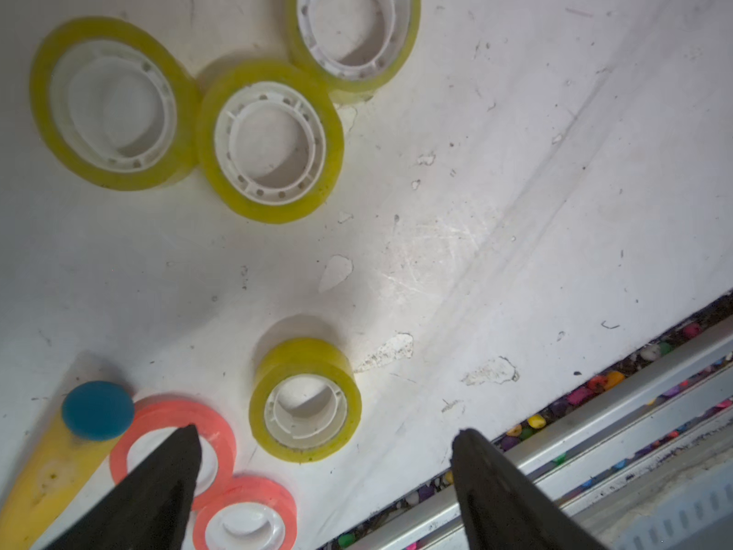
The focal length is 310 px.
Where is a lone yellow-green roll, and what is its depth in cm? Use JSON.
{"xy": [306, 355], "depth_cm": 12.8}
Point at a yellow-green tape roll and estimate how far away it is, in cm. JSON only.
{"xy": [304, 399], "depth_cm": 15.0}
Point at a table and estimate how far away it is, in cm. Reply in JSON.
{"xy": [517, 190], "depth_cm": 13.4}
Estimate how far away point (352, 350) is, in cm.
14.6
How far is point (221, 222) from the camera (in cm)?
12.4
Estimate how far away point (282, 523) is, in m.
0.159
